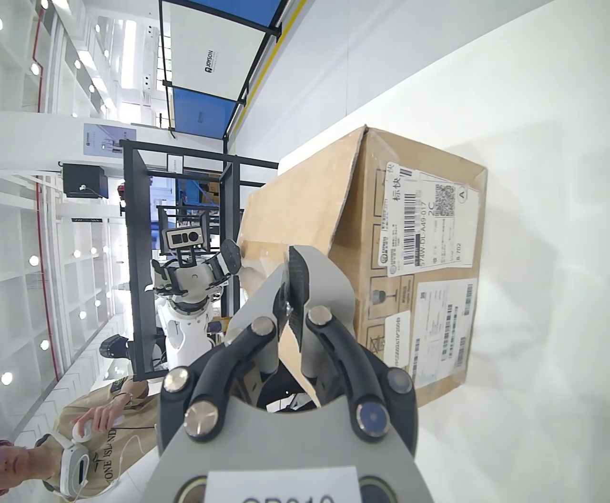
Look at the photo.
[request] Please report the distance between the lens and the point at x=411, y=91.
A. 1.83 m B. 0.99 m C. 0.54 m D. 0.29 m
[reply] D.
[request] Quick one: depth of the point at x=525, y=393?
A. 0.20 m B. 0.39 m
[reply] A.
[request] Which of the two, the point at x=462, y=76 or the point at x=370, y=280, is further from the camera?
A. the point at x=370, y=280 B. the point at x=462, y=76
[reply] B.
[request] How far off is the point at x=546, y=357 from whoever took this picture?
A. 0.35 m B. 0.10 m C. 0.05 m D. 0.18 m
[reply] D.
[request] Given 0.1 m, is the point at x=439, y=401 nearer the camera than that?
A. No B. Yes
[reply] A.
